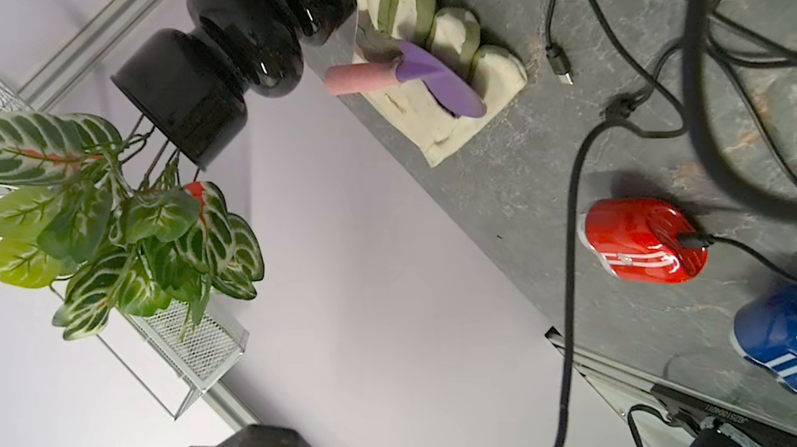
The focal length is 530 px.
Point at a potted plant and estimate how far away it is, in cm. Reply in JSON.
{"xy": [146, 246], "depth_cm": 34.2}
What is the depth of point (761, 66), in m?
0.200
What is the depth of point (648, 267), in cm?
32.1
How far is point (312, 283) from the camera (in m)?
0.740
